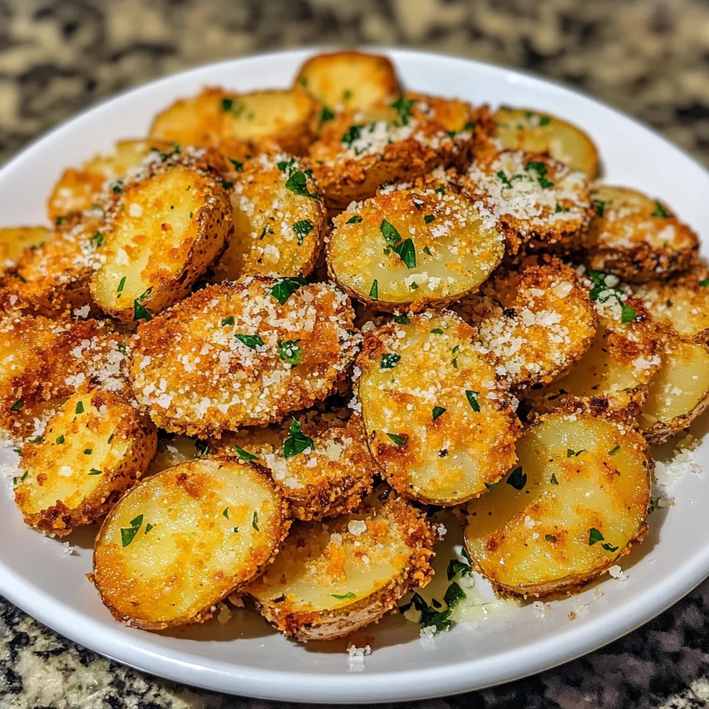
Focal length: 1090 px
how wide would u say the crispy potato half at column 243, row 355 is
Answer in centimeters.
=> For the crispy potato half at column 243, row 355, the width is 4.0 cm.
